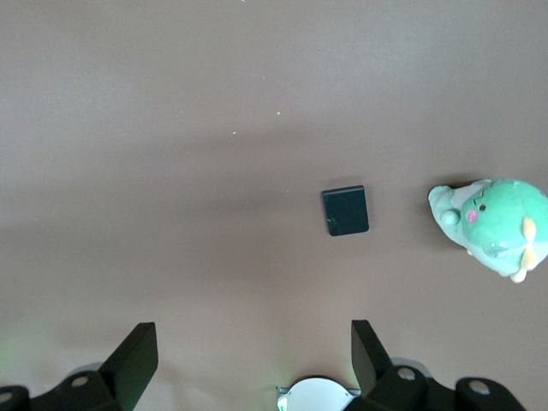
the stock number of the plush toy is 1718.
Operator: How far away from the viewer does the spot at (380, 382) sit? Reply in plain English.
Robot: The spot at (380, 382) lies at roughly 10 centimeters from the camera.
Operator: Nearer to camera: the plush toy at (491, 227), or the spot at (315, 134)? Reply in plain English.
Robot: Between the spot at (315, 134) and the plush toy at (491, 227), the nearer to the camera turns out to be the plush toy at (491, 227).
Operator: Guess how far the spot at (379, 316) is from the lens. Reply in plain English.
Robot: From the viewpoint of this photo, the spot at (379, 316) is 66 centimeters away.
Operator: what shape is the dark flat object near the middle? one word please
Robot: rectangular
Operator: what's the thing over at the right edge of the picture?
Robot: it's a green plush toy with a pink cheek.
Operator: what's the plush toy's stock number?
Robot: the plush toy's stock number is 1718.
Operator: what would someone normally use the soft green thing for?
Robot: it's normally used for cuddling or playing with.
